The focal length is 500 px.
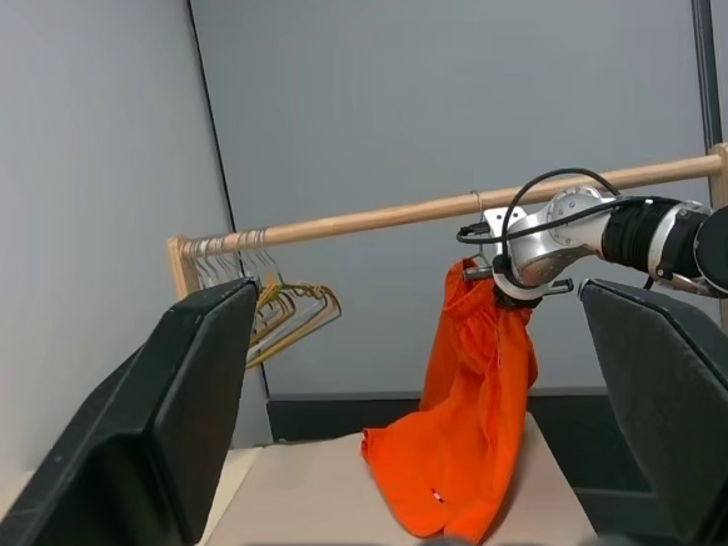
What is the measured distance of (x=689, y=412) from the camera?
0.069m

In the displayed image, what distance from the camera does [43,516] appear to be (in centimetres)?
5.3

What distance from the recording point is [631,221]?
0.380m

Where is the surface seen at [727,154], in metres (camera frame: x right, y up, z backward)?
(0.386, 0.127, -0.510)

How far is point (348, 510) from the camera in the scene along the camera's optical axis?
0.536 metres

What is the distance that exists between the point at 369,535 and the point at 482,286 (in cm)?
29.2

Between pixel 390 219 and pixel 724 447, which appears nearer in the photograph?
pixel 724 447

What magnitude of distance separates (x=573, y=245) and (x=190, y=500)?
425 mm

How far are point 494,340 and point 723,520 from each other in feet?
1.727

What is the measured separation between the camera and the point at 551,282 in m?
0.500

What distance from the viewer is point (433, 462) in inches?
22.46

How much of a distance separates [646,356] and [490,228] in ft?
1.502

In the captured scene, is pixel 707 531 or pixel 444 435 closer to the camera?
pixel 707 531

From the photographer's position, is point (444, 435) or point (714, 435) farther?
point (444, 435)

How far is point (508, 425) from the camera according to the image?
1.633ft

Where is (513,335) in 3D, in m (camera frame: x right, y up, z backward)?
(0.162, -0.068, -0.532)

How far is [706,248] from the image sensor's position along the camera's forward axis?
0.323m

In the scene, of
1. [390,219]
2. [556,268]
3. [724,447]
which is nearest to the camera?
[724,447]

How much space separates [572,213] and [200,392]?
1.401ft

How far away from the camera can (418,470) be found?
56.7 cm

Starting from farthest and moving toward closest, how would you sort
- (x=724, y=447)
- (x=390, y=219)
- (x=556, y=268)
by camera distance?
(x=390, y=219)
(x=556, y=268)
(x=724, y=447)

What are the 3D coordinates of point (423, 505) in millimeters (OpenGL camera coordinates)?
(62, -242, -510)

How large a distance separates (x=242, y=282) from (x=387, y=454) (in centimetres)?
55.7
